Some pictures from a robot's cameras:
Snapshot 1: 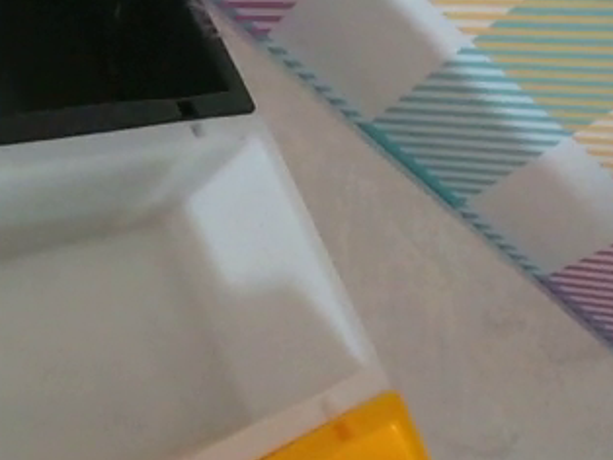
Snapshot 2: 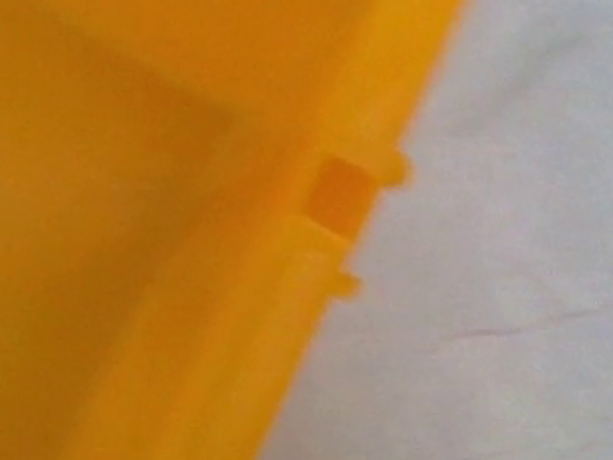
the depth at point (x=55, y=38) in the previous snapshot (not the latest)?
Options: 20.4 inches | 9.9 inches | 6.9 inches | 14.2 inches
14.2 inches
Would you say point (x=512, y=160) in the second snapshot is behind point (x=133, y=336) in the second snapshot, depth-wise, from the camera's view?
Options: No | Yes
Yes
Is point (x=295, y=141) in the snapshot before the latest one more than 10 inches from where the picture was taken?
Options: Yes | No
Yes
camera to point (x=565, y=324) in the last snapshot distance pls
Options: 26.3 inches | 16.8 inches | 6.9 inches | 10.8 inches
6.9 inches
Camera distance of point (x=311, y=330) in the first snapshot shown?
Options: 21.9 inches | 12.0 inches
12.0 inches
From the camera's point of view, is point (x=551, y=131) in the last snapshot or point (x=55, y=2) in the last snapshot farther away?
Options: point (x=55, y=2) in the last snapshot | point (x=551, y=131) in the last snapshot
point (x=551, y=131) in the last snapshot
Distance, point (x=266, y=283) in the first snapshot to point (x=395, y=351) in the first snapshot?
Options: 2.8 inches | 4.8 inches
4.8 inches
